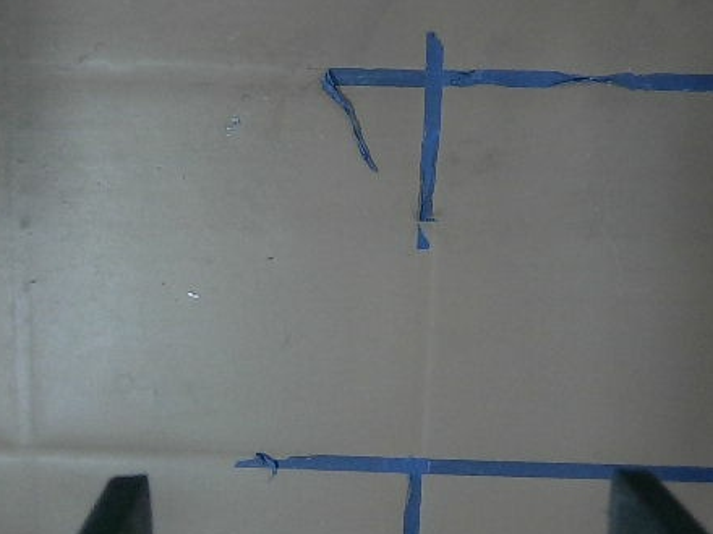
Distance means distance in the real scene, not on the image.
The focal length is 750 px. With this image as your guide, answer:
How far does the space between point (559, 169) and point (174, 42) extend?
24.0cm

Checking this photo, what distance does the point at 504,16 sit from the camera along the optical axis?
42.9cm

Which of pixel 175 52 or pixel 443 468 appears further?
pixel 443 468

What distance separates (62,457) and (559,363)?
0.32 metres

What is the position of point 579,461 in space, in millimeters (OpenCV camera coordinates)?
(140, 122, 487)

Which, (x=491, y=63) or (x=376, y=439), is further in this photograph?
(x=376, y=439)

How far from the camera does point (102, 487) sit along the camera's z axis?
48.7 cm

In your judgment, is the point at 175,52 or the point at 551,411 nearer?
the point at 175,52

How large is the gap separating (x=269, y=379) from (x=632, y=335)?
0.23 m

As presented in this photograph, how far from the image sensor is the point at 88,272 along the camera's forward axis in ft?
1.50

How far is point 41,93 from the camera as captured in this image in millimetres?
434

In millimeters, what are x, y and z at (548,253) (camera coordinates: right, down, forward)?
(116, -9, 459)

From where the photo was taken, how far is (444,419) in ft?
1.57

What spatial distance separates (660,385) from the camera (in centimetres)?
47.7

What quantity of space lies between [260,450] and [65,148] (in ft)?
0.73

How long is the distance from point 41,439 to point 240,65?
0.27 m

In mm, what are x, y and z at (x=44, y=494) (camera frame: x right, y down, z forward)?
(-201, 147, 487)

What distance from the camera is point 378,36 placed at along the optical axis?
43.0 centimetres

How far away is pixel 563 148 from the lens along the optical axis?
1.462 feet

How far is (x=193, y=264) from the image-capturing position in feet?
1.50

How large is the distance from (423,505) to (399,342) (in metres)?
0.11
